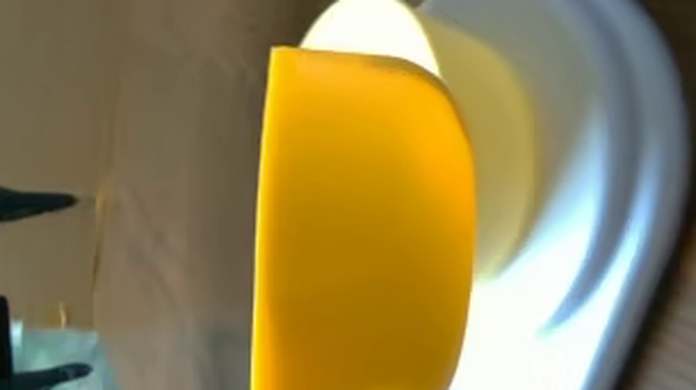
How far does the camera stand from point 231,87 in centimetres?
60.5

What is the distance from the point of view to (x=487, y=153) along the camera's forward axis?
0.230m

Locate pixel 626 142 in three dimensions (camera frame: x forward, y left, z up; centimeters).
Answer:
(23.3, -8.0, 1.5)

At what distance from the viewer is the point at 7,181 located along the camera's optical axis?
3.166 ft

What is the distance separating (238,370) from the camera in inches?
21.88

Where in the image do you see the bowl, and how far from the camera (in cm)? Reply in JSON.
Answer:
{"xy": [379, 26], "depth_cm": 25.4}

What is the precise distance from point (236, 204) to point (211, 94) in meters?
0.118

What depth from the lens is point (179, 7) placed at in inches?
29.51

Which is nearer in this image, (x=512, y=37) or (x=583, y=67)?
(x=583, y=67)

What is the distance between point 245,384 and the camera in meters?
0.545

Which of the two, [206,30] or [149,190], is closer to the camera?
[206,30]

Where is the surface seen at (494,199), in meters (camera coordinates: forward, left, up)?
(0.236, -0.043, -0.002)

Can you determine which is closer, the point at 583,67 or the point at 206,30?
the point at 583,67

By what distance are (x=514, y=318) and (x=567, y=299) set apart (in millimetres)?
22

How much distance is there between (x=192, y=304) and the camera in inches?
25.89

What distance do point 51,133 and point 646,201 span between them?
888mm

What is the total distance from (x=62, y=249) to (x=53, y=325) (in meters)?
0.125

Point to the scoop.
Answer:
(361, 242)

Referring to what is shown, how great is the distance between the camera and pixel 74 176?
1001 millimetres
